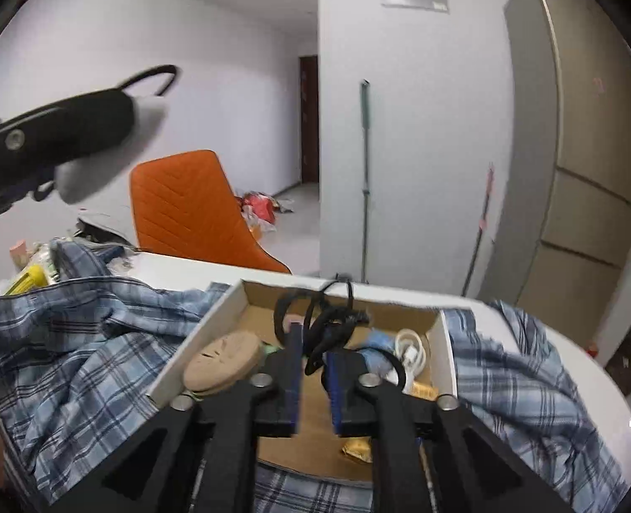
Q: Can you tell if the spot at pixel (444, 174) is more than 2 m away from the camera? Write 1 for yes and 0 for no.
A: 0
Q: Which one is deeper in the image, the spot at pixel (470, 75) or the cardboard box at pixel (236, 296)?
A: the spot at pixel (470, 75)
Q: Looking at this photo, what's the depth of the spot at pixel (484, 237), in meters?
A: about 1.111 m
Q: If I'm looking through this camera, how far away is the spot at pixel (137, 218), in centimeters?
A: about 66.8 cm
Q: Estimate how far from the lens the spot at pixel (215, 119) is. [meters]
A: about 2.083 m
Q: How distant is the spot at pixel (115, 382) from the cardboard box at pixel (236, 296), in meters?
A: about 0.184 m
